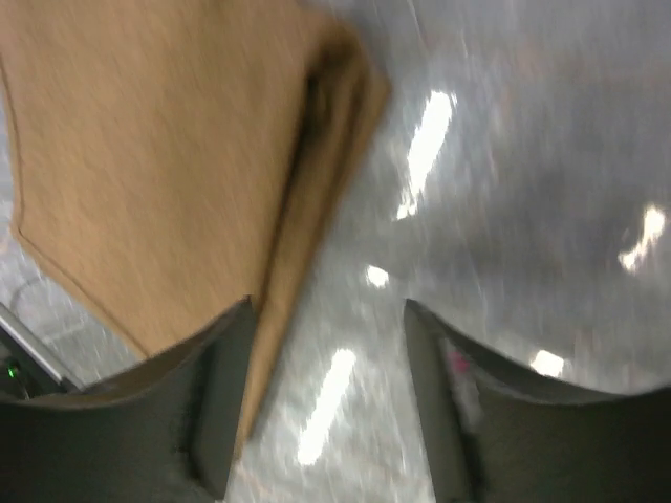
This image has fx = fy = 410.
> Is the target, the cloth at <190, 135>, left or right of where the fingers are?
left
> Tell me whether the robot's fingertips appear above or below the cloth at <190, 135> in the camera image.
below
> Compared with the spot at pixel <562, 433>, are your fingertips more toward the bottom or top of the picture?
top
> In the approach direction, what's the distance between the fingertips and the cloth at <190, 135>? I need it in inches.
3.4
